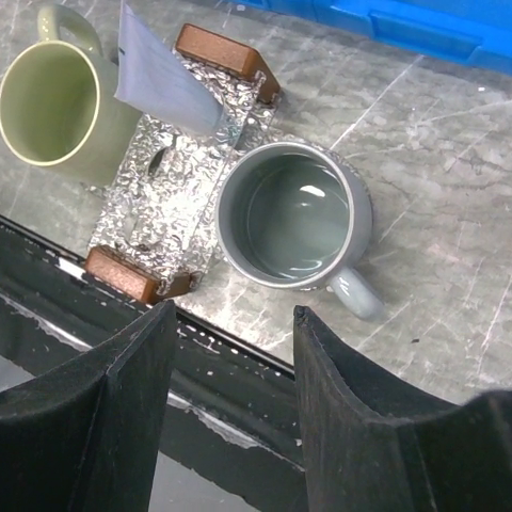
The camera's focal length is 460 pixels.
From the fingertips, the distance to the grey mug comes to 0.23 meters.
